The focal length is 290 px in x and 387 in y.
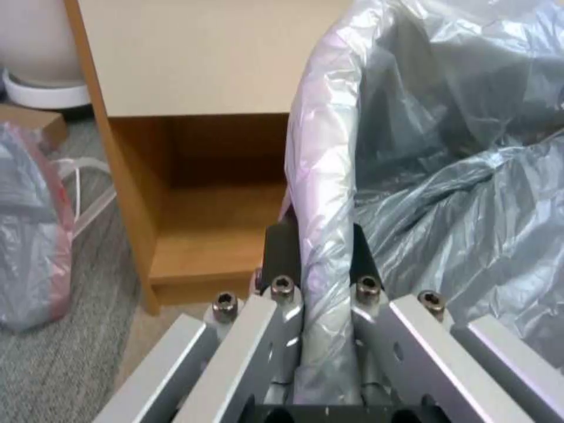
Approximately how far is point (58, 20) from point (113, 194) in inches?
15.89

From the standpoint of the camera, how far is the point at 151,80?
31.3cm

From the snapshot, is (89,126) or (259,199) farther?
(89,126)

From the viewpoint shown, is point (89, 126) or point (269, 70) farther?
point (89, 126)

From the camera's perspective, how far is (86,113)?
36.54 inches

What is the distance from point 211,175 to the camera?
65.1cm

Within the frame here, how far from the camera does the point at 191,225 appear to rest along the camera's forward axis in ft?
1.785

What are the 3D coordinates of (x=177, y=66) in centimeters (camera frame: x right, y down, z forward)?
(-11.3, -11.7, 31.0)

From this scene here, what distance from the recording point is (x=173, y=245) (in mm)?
509

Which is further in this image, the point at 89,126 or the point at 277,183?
the point at 89,126

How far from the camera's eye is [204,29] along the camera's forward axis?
29.6 centimetres

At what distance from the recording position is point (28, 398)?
404mm

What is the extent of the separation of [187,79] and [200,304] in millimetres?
306

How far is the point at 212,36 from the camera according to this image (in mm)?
300

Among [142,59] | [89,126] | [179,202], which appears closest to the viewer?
[142,59]

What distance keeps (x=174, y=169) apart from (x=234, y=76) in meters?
0.375

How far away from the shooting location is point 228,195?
0.611 metres

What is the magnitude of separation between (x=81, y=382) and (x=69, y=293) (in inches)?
4.27

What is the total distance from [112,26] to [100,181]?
1.744 ft

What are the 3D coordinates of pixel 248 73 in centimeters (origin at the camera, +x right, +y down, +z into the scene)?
(-3.8, -11.5, 32.4)

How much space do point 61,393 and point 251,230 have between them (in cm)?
33.9

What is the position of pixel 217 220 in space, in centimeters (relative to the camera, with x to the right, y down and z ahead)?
(-12.5, 1.5, 55.9)

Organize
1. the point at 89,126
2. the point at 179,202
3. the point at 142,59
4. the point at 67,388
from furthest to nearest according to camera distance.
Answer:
the point at 89,126, the point at 179,202, the point at 67,388, the point at 142,59
